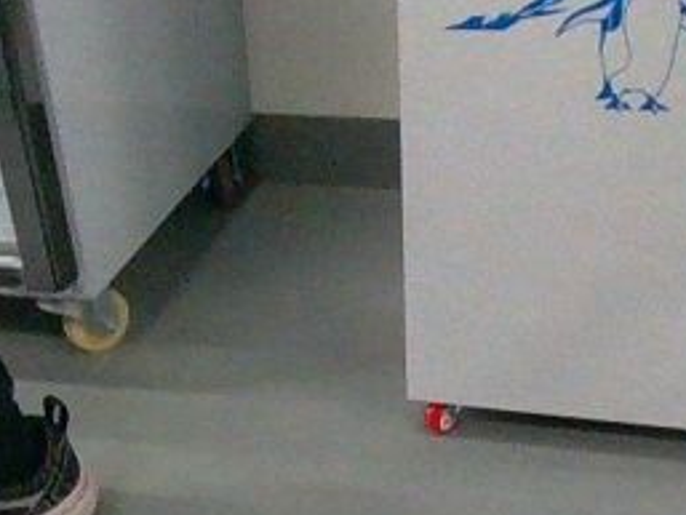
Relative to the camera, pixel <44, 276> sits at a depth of 101 centimeters.
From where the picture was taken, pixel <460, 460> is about 95 centimeters away.
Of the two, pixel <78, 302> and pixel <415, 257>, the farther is pixel <78, 302>.
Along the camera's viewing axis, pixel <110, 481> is 96 centimeters out.
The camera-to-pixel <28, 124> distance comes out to 96 centimeters.
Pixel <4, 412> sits 91 centimeters from the camera.
